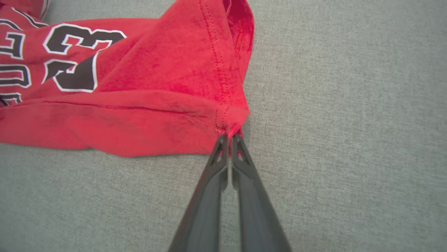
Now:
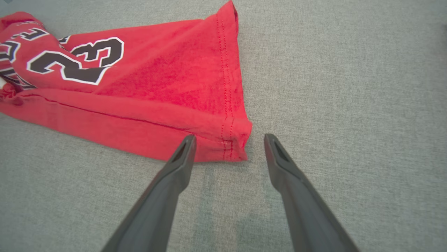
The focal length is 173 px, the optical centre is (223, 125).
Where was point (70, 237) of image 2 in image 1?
[74, 241]
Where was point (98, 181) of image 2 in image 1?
[104, 184]
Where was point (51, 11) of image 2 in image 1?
out of view
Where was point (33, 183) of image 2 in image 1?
[35, 181]
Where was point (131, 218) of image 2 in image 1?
on the gripper
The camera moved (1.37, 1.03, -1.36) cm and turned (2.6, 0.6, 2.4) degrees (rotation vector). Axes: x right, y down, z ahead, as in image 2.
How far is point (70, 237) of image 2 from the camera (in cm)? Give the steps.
Same point in image 1: (74, 241)
Lens distortion: too large to triangulate
Estimated depth ≈ 15.1 cm
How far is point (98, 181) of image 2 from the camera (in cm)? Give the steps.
Same point in image 1: (104, 184)
Lens distortion: small
Without the rotation = (104, 184) rotated by (-2.6, -0.6, -2.4) degrees = (102, 199)
Shift in y = 199 − 181 = 18 px
Pixels from centre = 199 − 125 = 74 px
Depth = (focal length × move down − pixels from centre × move ahead) / shift = (173 × 1.03 − 74 × (-1.36)) / 18 = (178.19 − (-100.64)) / 18 = 278.83 / 18 = 15.5 cm
